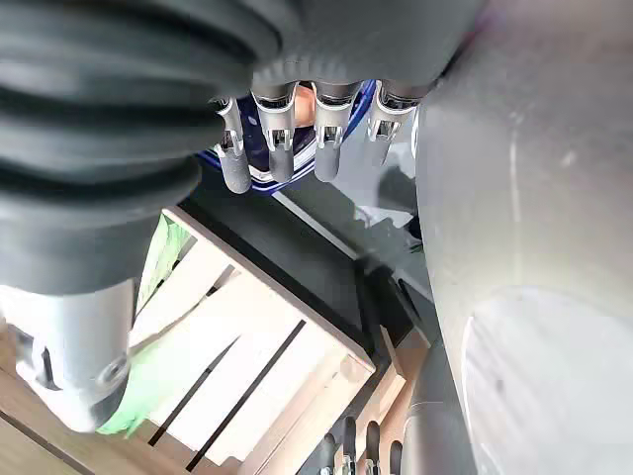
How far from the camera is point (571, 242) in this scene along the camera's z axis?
6.4cm

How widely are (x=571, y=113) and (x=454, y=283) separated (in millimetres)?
54

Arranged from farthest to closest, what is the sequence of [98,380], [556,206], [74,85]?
[98,380] > [556,206] > [74,85]

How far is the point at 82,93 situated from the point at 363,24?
5.7cm

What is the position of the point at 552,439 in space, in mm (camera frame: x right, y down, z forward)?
(57, 42, 71)

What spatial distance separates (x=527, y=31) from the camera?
0.069 metres

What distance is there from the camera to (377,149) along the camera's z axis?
179mm

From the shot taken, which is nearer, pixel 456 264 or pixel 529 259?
pixel 529 259

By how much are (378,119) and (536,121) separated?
0.093m

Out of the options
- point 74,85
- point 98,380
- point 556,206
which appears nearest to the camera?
point 74,85

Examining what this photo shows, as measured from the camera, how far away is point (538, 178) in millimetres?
69

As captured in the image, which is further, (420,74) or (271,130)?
(271,130)

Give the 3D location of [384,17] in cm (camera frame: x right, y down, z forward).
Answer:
(1.8, -5.0, 6.6)

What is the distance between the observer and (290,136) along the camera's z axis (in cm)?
16.5

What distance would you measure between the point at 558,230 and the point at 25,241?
10.0cm

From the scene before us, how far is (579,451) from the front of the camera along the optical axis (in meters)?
0.064

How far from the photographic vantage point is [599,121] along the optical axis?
2.26 inches

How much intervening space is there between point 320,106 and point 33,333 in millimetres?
136

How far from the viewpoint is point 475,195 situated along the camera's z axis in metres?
0.087

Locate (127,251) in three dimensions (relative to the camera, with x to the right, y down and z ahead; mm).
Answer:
(-36, 0, 65)

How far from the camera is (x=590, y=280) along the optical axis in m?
0.061

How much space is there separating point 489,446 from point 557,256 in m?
0.060

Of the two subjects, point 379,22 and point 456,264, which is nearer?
point 379,22
